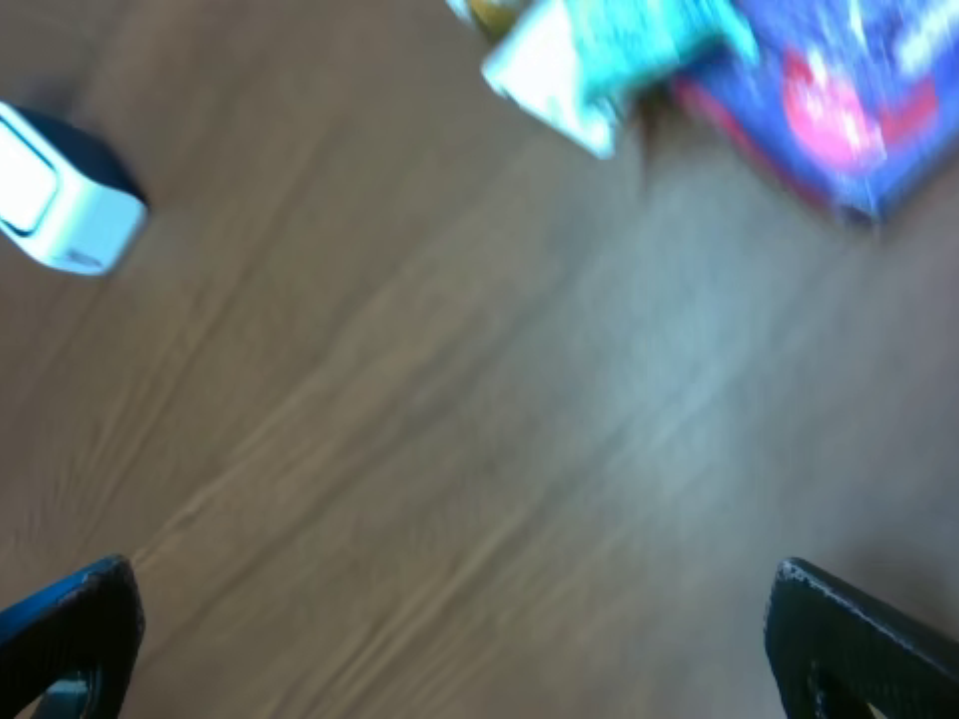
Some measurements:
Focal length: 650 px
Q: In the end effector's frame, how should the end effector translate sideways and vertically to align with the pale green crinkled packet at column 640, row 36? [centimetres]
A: Right by 8.0 centimetres and up by 8.1 centimetres.
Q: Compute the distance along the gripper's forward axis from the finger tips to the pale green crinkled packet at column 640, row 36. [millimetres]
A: 237 millimetres.
